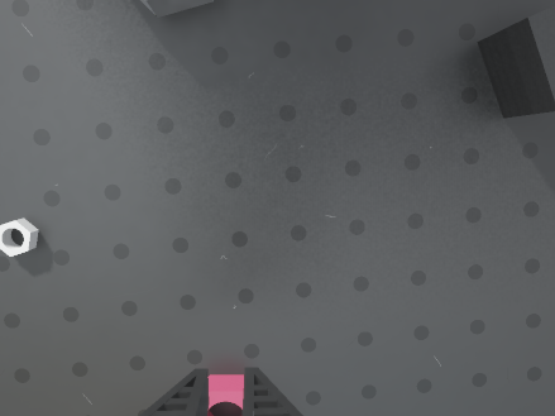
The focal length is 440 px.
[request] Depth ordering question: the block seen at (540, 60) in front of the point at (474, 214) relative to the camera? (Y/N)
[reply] Y
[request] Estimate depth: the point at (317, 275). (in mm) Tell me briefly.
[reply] The point at (317, 275) is at a depth of 185mm.
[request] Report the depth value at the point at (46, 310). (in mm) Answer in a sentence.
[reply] The distance between the camera and the point at (46, 310) comes out to 180mm.
